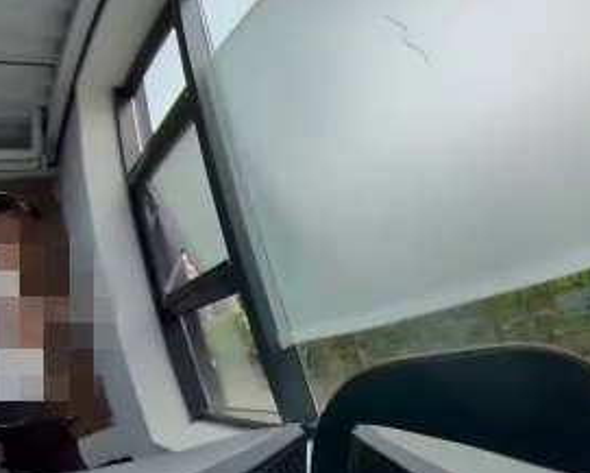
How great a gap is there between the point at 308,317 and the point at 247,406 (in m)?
0.748

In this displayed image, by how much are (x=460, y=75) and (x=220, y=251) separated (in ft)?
3.618

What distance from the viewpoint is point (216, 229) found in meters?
1.422

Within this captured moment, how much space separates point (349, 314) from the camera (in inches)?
38.57

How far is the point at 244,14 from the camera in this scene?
1.186m

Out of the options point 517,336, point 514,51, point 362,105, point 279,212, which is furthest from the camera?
point 279,212

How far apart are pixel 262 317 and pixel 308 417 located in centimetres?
40.2

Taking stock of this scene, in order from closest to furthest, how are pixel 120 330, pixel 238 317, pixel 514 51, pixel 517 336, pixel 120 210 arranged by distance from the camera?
pixel 514 51 < pixel 517 336 < pixel 238 317 < pixel 120 330 < pixel 120 210

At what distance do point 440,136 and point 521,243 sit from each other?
12.32 inches

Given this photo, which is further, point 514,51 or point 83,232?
point 83,232

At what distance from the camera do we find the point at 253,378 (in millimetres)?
1444

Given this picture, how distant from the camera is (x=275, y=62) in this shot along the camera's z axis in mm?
1094

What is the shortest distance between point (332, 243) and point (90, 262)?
160.1 cm

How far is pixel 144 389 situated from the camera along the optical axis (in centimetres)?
158.4

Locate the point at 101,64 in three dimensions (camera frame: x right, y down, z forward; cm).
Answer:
(-117.0, -103.9, 176.8)

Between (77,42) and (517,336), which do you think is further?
(77,42)

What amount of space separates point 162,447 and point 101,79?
217.0 centimetres

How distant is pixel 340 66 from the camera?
0.911m

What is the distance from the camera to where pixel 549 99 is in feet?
1.803

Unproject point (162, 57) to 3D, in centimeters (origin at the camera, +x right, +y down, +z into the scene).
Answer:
(-76.3, -101.7, 173.9)

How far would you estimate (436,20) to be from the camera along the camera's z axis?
0.698 m

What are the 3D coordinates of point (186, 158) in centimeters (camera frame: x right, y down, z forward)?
(-52.2, -37.8, 155.6)

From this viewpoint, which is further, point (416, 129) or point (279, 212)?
point (279, 212)
